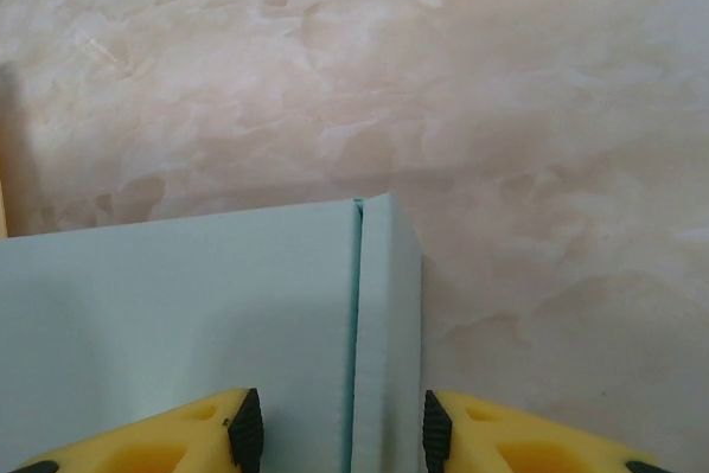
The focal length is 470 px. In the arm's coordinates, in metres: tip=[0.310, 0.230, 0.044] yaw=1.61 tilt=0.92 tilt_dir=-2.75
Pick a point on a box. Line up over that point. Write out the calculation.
Box: pixel (100, 328)
Where the gripper would land: (345, 414)
Error right in the picture ≈ -0.070 m
Error up in the picture ≈ 0.023 m
Picture right, in the arm's axes = (cos(yaw), sin(yaw)) = (cos(1.61), sin(1.61)) = (-0.039, 0.999)
Picture up, in the arm's axes = (-sin(yaw), cos(yaw)) = (-0.999, -0.039)
Move = error right × picture right + error up × picture up = -0.070 × (-0.039, 0.999) + 0.023 × (-0.999, -0.039) = (-0.020, -0.071) m
Goal = tip + move = (0.310, 0.230) + (-0.020, -0.071) = (0.290, 0.159) m
Length of the move = √((-0.020)² + (-0.071)²) = 0.074 m
Already lined up (within 0.02 m)? 0.074 ≥ 0.02, so no
